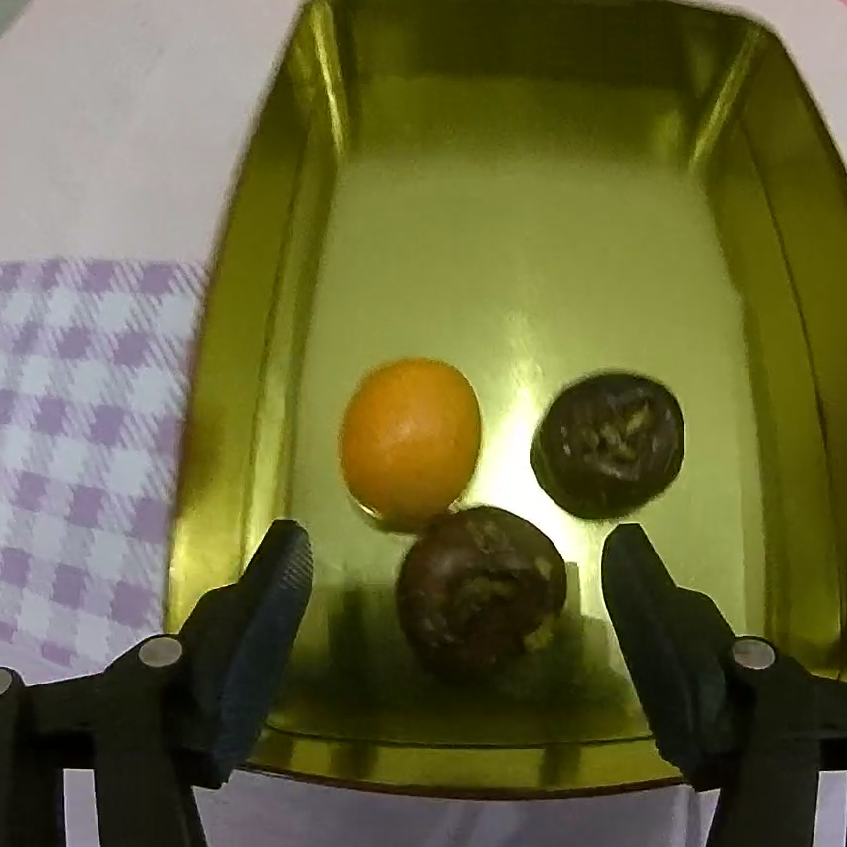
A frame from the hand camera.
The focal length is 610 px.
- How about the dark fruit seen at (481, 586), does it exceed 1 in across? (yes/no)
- Yes.
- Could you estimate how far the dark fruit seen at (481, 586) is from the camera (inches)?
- 5.1 in.
